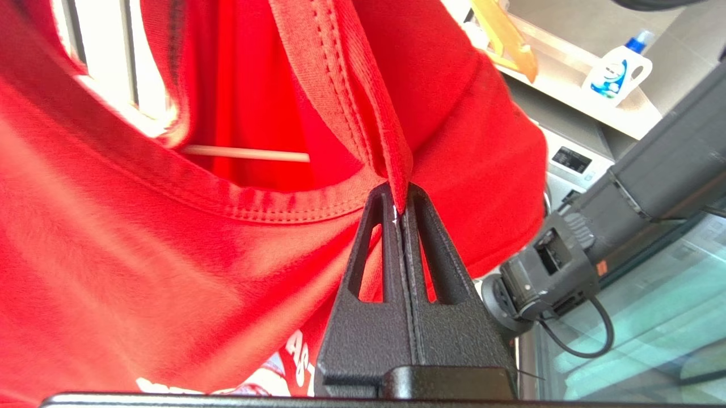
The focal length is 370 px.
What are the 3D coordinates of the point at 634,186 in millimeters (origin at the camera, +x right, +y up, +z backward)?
(242, 21, -327)

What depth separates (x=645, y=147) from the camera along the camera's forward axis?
31.6 cm

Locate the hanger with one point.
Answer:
(244, 153)

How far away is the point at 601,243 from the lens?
359 millimetres

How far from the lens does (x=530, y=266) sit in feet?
1.42

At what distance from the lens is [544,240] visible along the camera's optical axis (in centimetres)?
41.0

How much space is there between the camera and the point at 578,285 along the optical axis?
0.40 metres

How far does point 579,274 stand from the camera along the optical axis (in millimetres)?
384

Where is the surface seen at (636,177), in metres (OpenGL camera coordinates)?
(0.242, 0.029, -0.325)

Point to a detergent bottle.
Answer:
(618, 70)

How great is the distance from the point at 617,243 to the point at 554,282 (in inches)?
3.11

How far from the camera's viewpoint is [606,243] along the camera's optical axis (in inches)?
13.98

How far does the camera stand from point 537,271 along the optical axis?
42.4 centimetres
